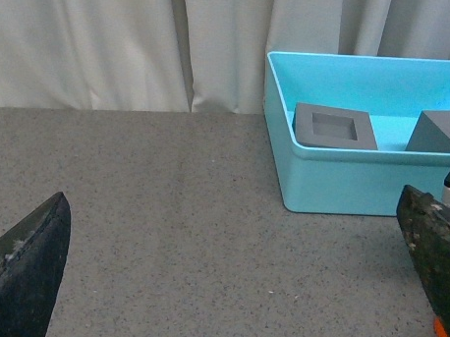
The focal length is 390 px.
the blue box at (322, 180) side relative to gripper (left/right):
Right.
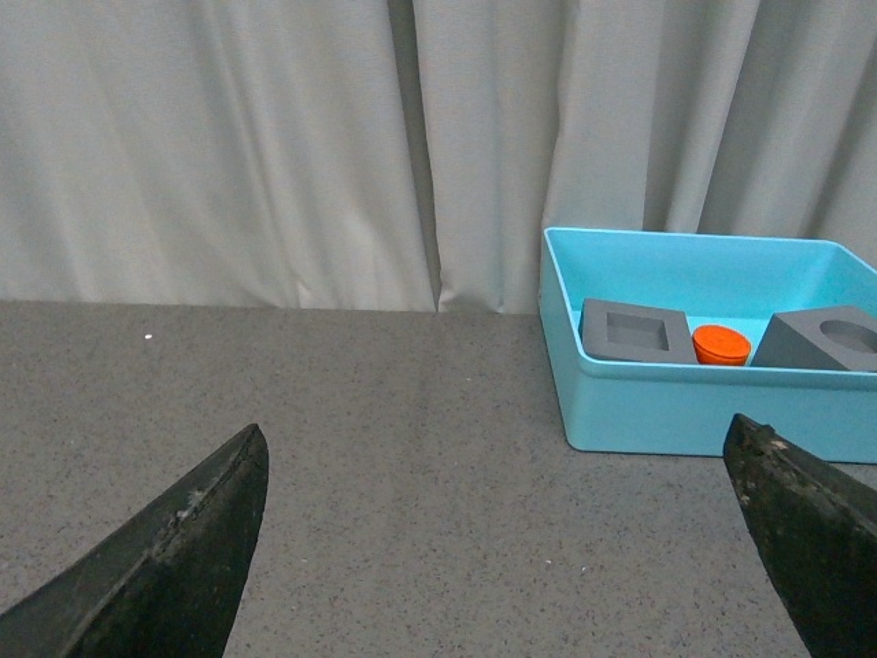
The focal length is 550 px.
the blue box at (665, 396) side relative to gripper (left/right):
Right.
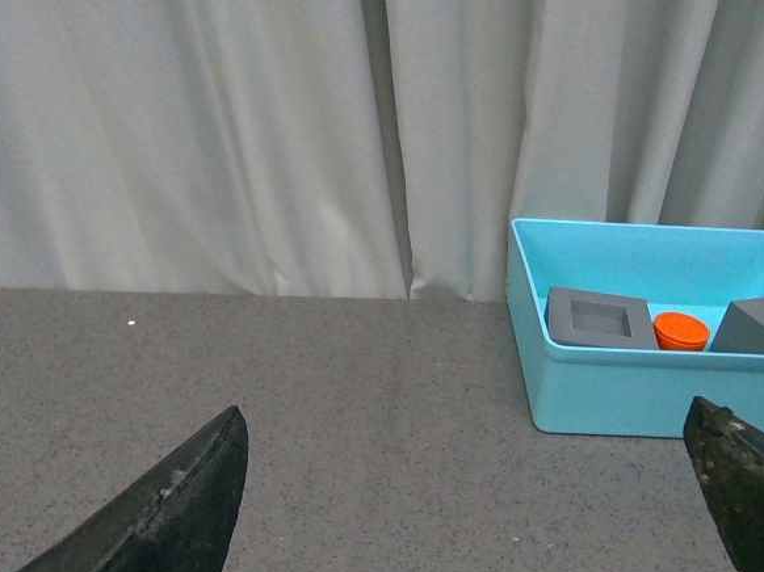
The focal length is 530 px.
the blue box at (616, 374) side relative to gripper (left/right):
Right.
